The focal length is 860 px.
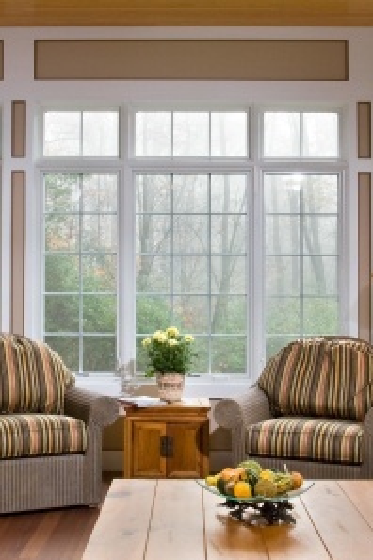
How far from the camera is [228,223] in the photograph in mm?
6050

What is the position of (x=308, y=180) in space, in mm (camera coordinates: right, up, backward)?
(855, 703, -6066)

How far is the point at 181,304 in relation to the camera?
605 centimetres

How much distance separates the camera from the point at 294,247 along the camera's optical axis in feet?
19.8

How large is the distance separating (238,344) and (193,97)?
174 centimetres

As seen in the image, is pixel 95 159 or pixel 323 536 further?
pixel 95 159

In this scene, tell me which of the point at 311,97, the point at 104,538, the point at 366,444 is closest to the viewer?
the point at 104,538

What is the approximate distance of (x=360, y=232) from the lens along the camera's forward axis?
19.5ft

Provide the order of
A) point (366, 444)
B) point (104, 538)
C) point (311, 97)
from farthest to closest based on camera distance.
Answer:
1. point (311, 97)
2. point (366, 444)
3. point (104, 538)

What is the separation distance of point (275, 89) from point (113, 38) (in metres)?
1.17

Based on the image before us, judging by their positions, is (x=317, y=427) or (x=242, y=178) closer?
(x=317, y=427)

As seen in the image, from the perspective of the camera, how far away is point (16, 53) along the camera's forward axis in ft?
19.3

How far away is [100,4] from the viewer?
18.3ft

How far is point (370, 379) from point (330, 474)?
2.25ft

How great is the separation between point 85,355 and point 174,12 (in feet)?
7.90

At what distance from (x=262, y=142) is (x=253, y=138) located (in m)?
0.07

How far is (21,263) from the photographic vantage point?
233 inches

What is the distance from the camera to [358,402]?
4.95 metres

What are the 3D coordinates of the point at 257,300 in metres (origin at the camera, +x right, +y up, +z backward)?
(0.49, -0.14, -6.00)

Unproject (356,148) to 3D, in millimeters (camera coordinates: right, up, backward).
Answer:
(1176, 911, -5944)

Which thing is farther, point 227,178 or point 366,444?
point 227,178

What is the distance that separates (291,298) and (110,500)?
3.00m

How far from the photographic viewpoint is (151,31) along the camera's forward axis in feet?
19.3
